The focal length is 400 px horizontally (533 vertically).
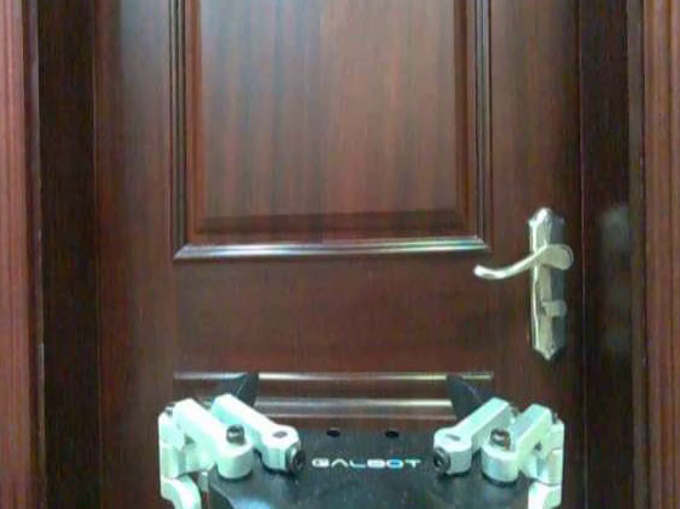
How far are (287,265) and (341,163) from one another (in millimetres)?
130

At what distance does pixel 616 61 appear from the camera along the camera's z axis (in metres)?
0.457

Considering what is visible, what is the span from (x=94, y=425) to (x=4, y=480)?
0.345 ft

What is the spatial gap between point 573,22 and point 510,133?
13.4 cm

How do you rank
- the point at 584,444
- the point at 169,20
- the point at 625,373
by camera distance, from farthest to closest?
the point at 169,20, the point at 584,444, the point at 625,373

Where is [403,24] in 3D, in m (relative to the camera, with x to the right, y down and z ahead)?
(0.087, -0.235, 0.537)

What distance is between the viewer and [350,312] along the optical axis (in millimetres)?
545

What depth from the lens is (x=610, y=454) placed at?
1.528 ft

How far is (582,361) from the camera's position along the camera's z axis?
51.3 centimetres

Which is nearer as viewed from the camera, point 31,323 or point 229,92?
point 31,323

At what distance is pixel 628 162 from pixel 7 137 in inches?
28.12

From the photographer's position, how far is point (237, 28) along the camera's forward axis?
555 mm

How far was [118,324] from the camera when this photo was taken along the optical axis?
0.569m

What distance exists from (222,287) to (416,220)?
28.1 centimetres

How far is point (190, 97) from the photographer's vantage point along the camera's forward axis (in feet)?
1.841

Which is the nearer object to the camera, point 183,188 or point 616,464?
point 616,464

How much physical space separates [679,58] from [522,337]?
28.1cm

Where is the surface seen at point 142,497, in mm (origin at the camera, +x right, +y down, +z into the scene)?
(-287, 266, 569)

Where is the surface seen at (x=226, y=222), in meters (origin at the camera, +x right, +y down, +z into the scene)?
(-0.160, -0.034, 0.560)

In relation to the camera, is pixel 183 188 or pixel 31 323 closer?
pixel 31 323

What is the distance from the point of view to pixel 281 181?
553 millimetres

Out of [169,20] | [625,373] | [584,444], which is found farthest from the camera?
[169,20]

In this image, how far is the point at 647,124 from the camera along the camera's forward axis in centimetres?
41.7
